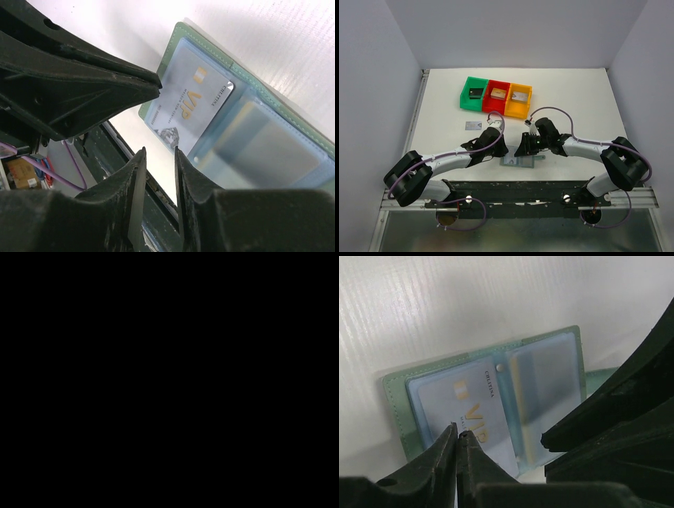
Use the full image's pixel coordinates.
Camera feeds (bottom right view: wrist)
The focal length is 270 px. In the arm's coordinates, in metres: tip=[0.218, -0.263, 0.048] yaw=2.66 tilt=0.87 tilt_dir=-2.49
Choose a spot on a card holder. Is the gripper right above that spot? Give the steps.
Card holder: pixel (544, 382)
Where the gripper would land: (440, 428)
Gap right in the image ≈ 0.084 m
Gap up in the image ≈ 0.028 m
Image right, in the arm's axes = (cos(yaw), sin(yaw)) = (cos(2.66), sin(2.66)) = (-0.886, 0.463)
Image up, in the arm's axes = (-sin(yaw), cos(yaw)) = (-0.463, -0.886)
Move = gap right · image right + gap up · image up = 0.084 · (-0.886, 0.463) + 0.028 · (-0.463, -0.886) = (-0.087, 0.014) m
Target = tip + move = (0.218, -0.263) + (-0.087, 0.014) = (0.131, -0.249) m
Distance to move = √((-0.087)² + 0.014²) = 0.088 m
Lined up (within 0.02 m)? 0.088 ≥ 0.02, so no
